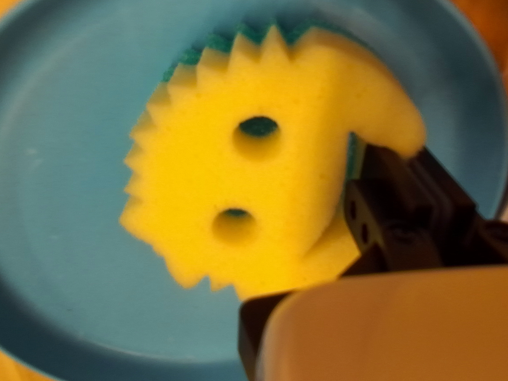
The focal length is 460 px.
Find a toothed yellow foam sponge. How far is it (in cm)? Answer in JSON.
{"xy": [320, 90], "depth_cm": 13.3}
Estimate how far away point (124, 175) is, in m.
0.198
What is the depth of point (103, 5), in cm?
15.4
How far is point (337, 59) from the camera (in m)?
0.129
